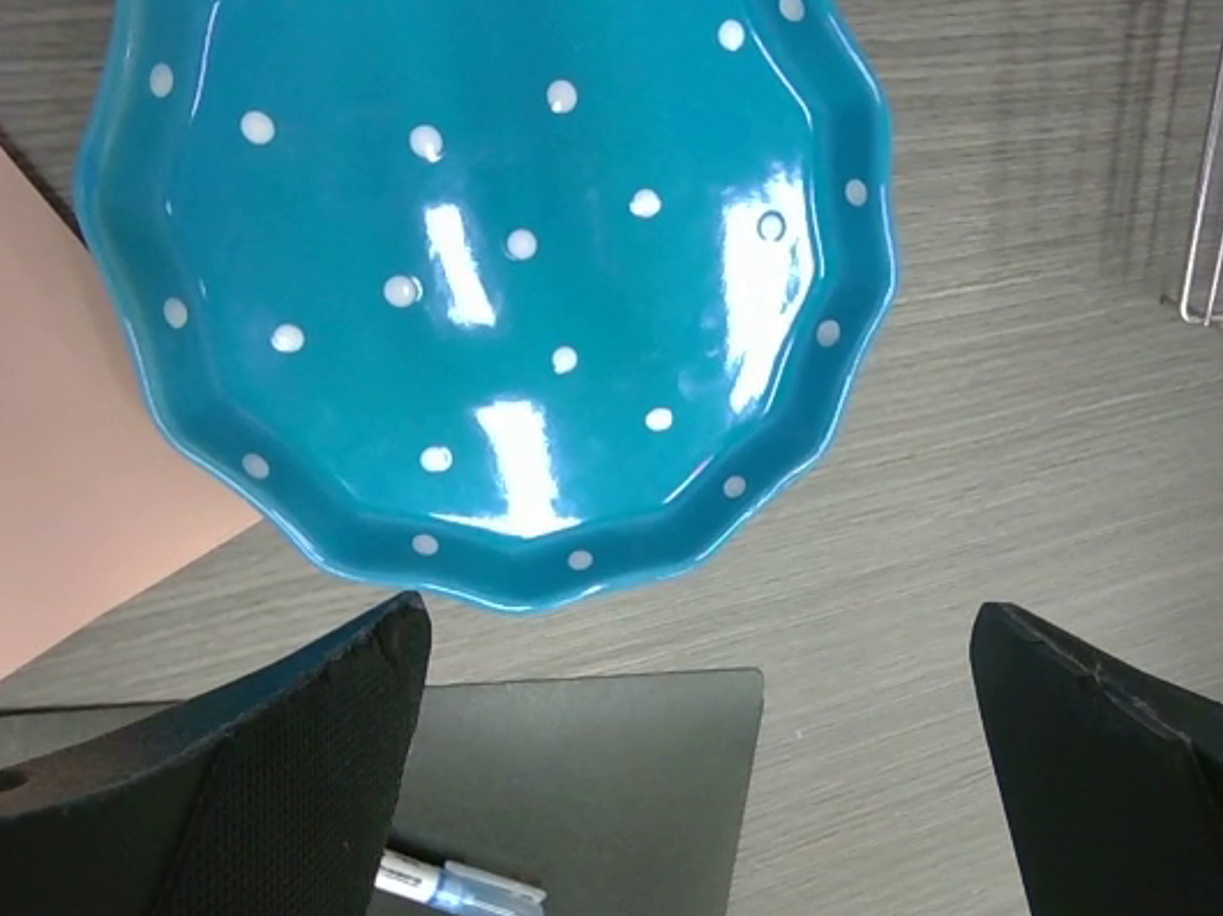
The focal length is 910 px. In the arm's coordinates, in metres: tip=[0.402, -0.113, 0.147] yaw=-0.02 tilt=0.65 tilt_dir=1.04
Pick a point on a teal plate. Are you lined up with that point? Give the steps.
Teal plate: pixel (492, 245)
Spot straight below the gripper: (561, 439)
Error right in the picture ≈ -0.015 m
Error up in the picture ≈ 0.054 m
Picture right, in the arm's axes = (cos(yaw), sin(yaw)) = (cos(-0.02), sin(-0.02)) = (1.000, -0.020)
Picture up, in the arm's axes = (-sin(yaw), cos(yaw)) = (0.020, 1.000)
Move = error right × picture right + error up × picture up = -0.015 × (1.000, -0.020) + 0.054 × (0.020, 1.000) = (-0.014, 0.054) m
Target = tip + move = (0.402, -0.113) + (-0.014, 0.054) = (0.388, -0.059) m
Distance to move = √((-0.014)² + 0.054²) = 0.056 m
Lined up (within 0.02 m)? 0.056 ≥ 0.02, so no
